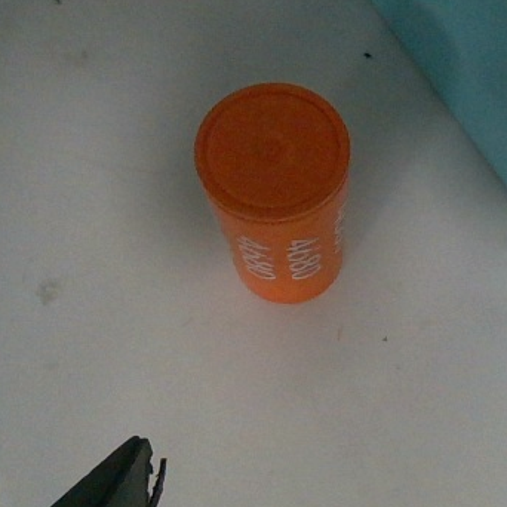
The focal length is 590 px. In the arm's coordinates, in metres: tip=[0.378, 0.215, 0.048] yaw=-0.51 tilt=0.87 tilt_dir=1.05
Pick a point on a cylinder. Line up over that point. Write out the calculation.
Cylinder: at (277, 191)
Going straight down, the gripper lands at: (332, 486)
Offset right in the picture ≈ -0.019 m
Offset up in the picture ≈ 0.074 m
Picture right, in the arm's axes = (cos(yaw), sin(yaw)) = (cos(-0.51), sin(-0.51)) = (0.873, -0.488)
Picture up, in the arm's axes = (-sin(yaw), cos(yaw)) = (0.488, 0.873)
Move = offset right × picture right + offset up × picture up = -0.019 × (0.873, -0.488) + 0.074 × (0.488, 0.873) = (0.020, 0.074) m
Goal = tip + move = (0.378, 0.215) + (0.020, 0.074) = (0.398, 0.289) m
Distance to move = √(0.020² + 0.074²) = 0.077 m
Already lined up (within 0.02 m)? 0.077 ≥ 0.02, so no
